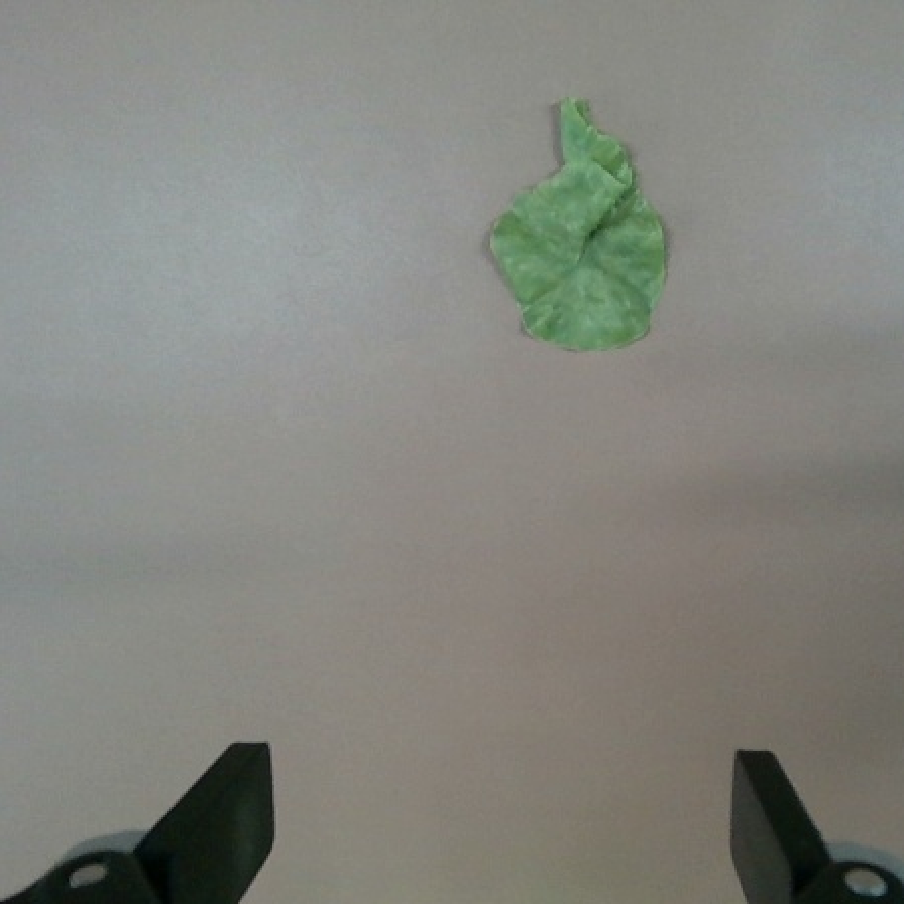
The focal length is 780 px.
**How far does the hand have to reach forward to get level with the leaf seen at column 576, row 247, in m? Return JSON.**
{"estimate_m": 0.343}

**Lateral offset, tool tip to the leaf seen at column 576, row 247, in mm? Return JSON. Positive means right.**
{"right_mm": 24}

